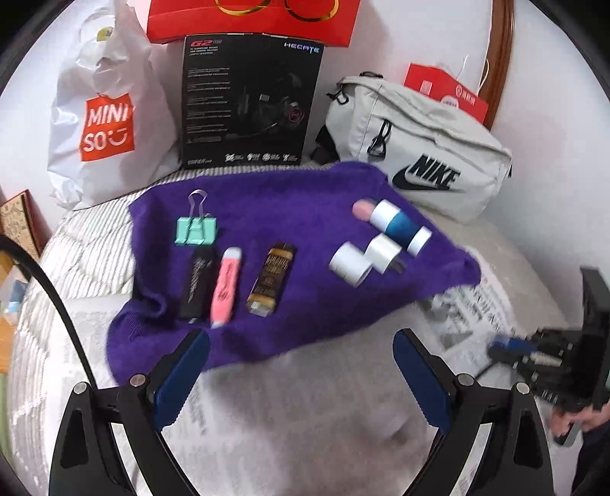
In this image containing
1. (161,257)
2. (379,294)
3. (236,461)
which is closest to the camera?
(236,461)

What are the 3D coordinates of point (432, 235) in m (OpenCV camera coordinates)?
(0.165, -0.037, 0.261)

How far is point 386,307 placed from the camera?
19.1cm

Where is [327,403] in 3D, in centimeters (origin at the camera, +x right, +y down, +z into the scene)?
(1.8, 9.7, 14.4)

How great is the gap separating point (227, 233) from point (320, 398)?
18.4 cm

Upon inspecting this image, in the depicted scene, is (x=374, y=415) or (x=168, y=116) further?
(x=168, y=116)

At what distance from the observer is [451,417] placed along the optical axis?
5.1 cm

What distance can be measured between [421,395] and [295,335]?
100mm

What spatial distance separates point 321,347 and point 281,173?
22.3 cm

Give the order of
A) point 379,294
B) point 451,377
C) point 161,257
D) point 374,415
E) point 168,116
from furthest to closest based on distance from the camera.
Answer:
point 168,116
point 161,257
point 379,294
point 374,415
point 451,377

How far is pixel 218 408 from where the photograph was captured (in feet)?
0.423

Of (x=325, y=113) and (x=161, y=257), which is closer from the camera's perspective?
(x=161, y=257)

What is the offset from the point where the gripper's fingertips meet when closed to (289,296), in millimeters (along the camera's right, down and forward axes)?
(-10, -8, 67)

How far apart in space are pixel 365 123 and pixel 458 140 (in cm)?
17.4

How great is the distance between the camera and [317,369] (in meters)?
0.161

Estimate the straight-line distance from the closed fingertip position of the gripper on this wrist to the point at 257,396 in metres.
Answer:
0.064

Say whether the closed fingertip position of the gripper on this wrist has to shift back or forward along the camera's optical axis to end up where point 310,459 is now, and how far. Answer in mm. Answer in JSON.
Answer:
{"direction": "back", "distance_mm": 18}

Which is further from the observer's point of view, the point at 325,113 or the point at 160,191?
the point at 325,113

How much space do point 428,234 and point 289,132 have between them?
270 mm

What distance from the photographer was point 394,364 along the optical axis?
0.557ft

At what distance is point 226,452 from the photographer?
0.353 feet

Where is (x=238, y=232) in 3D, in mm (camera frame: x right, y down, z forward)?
(-67, -35, 242)

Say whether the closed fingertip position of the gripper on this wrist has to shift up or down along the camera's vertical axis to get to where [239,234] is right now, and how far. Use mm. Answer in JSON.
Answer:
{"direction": "up", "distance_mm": 67}

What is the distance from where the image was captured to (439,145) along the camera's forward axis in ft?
0.990

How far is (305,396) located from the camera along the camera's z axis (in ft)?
0.478

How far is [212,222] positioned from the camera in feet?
0.722

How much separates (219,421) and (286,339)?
0.076m
